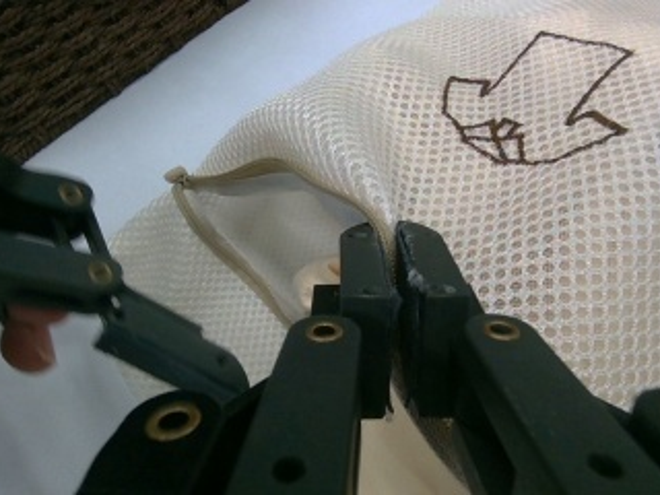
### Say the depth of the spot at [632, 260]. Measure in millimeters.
About 112 millimeters.

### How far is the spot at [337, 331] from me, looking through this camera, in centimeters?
I'd estimate 7 centimeters.

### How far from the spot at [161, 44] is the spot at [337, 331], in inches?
approx 12 inches

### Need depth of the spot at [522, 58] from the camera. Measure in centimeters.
Estimated at 16 centimeters.

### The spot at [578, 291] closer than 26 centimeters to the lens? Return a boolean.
True

